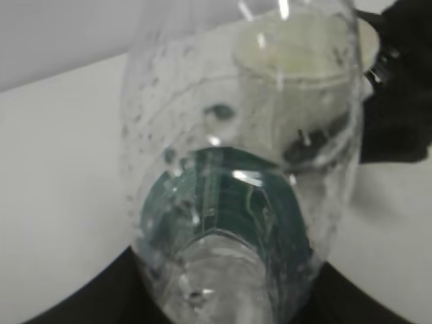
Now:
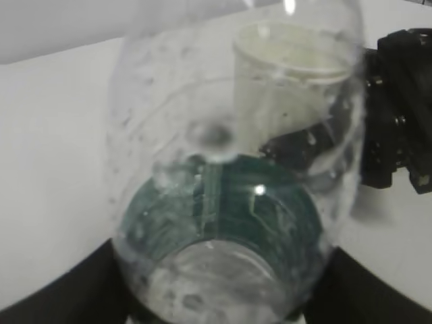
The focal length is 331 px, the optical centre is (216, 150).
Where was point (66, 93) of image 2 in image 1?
[89, 119]
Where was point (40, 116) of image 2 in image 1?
[67, 143]
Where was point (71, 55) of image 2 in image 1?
[91, 82]
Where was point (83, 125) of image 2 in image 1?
[106, 149]
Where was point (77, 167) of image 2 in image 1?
[103, 189]
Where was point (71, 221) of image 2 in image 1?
[101, 240]
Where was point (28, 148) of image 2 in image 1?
[59, 174]
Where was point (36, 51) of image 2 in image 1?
[59, 80]
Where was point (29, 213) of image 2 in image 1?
[64, 234]
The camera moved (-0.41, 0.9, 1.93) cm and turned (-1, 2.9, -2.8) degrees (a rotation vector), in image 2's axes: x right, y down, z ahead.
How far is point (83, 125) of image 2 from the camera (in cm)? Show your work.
Match in image 1: (106, 149)
Lens distortion: small
Corrected for the turn = (106, 149) rotated by (1, -2.9, 2.8) degrees = (87, 137)
Shift in y = 137 - 125 = 12 px
Pixels from centre = 137 - 150 = -13 px
Depth = (focal length · move down - pixels from centre · move ahead) / shift = (331 · 0.9 - (-13) · 1.93) / 12 = (297.9 - (-25.09)) / 12 = 322.99 / 12 = 26.9 cm
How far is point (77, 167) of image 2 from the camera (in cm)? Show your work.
Match in image 1: (103, 189)
Lens distortion: small
Corrected for the turn = (103, 189) rotated by (1, -2.9, 2.8) degrees = (82, 178)
Shift in y = 178 - 167 = 11 px
Pixels from centre = 178 - 150 = 28 px
Depth = (focal length · move down - pixels from centre · move ahead) / shift = (331 · 0.9 - 28 · 1.93) / 11 = (297.9 - 54.04) / 11 = 243.86 / 11 = 22.2 cm
